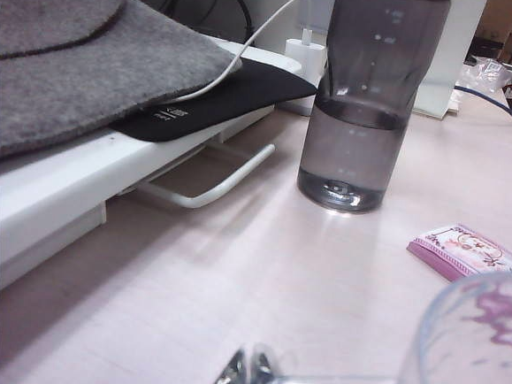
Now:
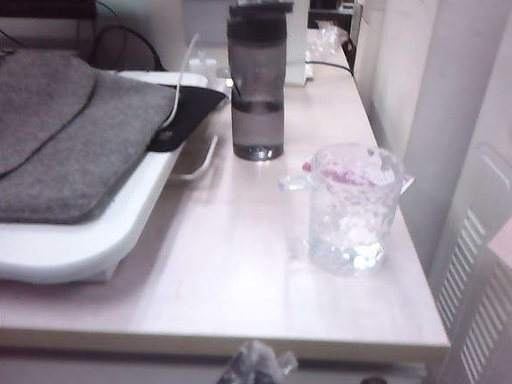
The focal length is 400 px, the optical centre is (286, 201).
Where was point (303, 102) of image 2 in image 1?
[436, 138]
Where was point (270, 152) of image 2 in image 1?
[356, 199]
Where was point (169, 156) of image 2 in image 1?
[149, 148]
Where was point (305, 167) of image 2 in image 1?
[413, 246]
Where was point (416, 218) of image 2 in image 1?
out of view
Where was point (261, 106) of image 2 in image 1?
[365, 114]
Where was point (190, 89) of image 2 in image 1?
[265, 67]
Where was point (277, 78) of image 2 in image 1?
[412, 66]
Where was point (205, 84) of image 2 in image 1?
[295, 70]
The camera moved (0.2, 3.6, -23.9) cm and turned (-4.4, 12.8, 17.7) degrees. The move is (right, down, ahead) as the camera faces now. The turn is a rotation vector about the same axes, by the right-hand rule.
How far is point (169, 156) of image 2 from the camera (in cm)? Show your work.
Same point in image 1: (149, 148)
Lens distortion: small
With the camera's turn undone = (149, 148) rotated by (4.4, -12.8, -17.7) degrees = (22, 174)
Shift in x = 22 - 169 = -147 px
Pixels from centre = 22 - 286 = -264 px
Depth = (focal length * move right - pixels from centre * move ahead) / shift = (400 * 0.2 - (-264) * (-23.9)) / (-147) = (80 - 6309.6) / (-147) = -6229.6 / (-147) = 42.4 cm
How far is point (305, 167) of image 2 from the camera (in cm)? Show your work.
Same point in image 1: (413, 246)
Lens distortion: small
With the camera's turn undone = (413, 246) rotated by (4.4, -12.8, -17.7) degrees = (323, 189)
Shift in y = 189 - 167 = 22 px
Pixels from centre = 189 - 201 = -12 px
Depth = (focal length * move down - pixels from centre * move ahead) / shift = (400 * 3.6 - (-12) * (-23.9)) / 22 = (1440 - 286.8) / 22 = 1153.2 / 22 = 52.4 cm
